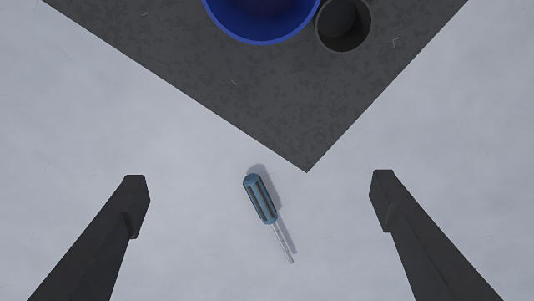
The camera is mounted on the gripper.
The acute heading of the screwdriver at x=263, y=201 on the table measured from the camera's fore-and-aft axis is 22 degrees.
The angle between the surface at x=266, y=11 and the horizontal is 0 degrees.
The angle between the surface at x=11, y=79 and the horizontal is 0 degrees.
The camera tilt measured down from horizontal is 61 degrees.
